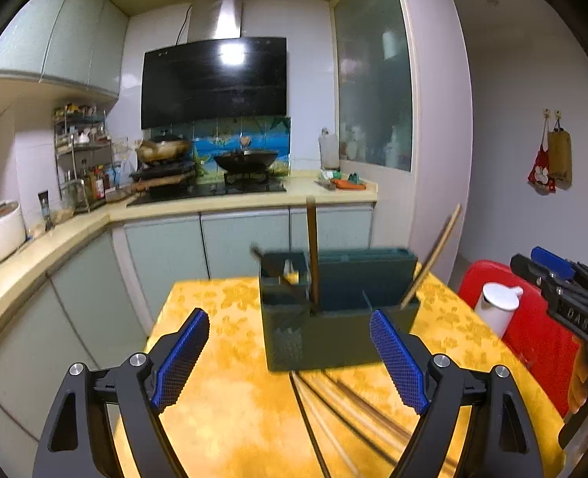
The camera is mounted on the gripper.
What distance is the chopsticks near [339, 415] from the camera at? (Unit: cm)
Answer:
approximately 23.7 cm
Tell me the distance from the camera to the yellow counter near [226, 419]. (Unit: cm)
Answer:
approximately 22.9 cm
Looking at this photo, would you say the hood near [232, 54] is nearer to the camera than pixel [185, 296]? True or false?
Answer:
false
how far between pixel [215, 273] and the yellow counter near [226, 419]
(Unit: cm)
Answer:
approximately 82.1 cm
What's the camera depth reading for pixel [444, 376]? (Unit: cm)
Answer:
approximately 6.1 cm
Depth to pixel [191, 142], please. (Unit: cm)
Answer:
approximately 108.1 cm
